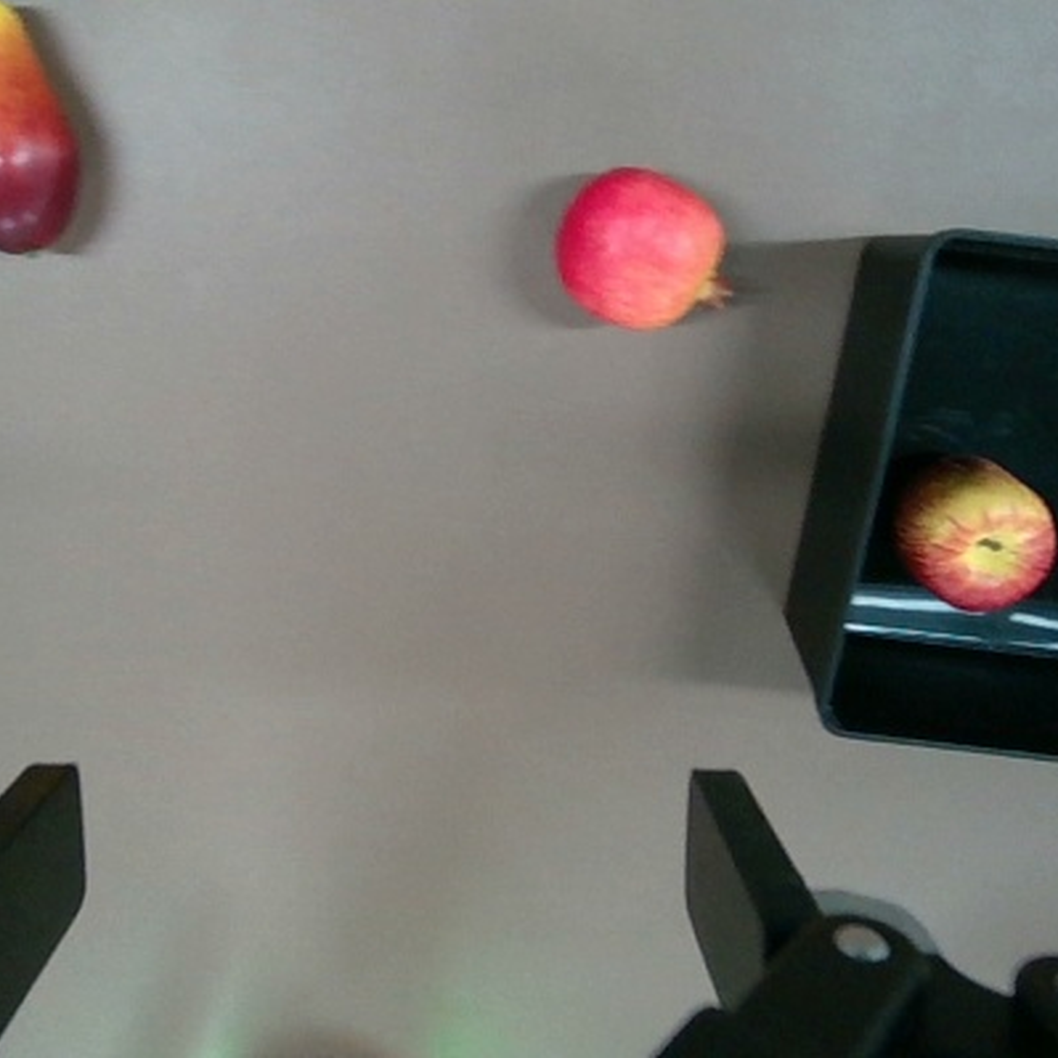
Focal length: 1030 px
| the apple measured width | 77 mm |
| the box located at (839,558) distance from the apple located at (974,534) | 70 mm |
